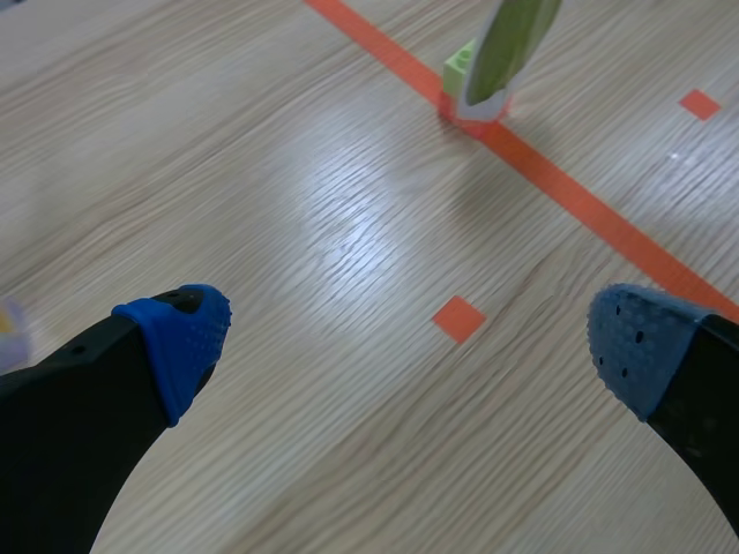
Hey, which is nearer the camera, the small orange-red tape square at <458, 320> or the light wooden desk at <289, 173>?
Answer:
The small orange-red tape square is closer to the camera.
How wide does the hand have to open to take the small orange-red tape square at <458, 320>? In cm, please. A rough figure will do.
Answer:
2 centimetres wide.
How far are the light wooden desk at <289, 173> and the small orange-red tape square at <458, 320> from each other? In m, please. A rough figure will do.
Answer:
It comes to 0.13 metres.
